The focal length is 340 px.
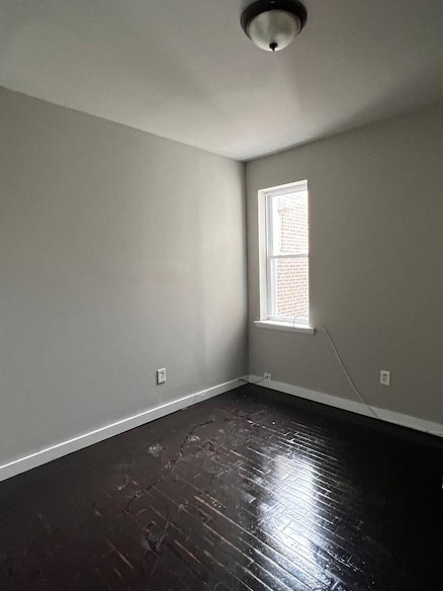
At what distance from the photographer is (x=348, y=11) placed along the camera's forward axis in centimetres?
152

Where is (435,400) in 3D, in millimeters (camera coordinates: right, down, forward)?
(1657, 806, 2541)

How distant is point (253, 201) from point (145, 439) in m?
2.58

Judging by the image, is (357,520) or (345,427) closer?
(357,520)

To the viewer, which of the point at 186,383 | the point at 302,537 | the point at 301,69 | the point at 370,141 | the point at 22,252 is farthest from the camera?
the point at 186,383

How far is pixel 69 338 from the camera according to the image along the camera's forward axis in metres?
2.59

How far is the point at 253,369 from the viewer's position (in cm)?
394

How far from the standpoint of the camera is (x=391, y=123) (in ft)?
8.65

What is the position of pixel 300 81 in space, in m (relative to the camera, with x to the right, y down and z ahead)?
(0.51, -1.34, 2.10)

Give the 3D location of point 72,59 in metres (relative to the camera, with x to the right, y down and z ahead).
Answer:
(-0.81, -1.31, 1.93)

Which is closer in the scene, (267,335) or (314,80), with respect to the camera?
(314,80)

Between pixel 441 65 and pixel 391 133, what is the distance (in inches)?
27.9

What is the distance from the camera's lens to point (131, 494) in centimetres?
209

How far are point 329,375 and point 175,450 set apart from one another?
156 cm

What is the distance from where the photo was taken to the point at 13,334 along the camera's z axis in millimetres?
2338

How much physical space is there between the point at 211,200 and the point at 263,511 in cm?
271

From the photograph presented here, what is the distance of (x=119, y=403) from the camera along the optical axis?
2891 mm

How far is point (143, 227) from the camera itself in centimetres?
297

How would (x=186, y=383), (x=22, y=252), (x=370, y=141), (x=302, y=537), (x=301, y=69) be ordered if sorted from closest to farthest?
(x=302, y=537) → (x=301, y=69) → (x=22, y=252) → (x=370, y=141) → (x=186, y=383)

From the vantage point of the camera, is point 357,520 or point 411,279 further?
point 411,279

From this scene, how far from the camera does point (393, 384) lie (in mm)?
2768

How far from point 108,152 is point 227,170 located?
1328mm

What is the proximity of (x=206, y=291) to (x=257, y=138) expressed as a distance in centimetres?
153
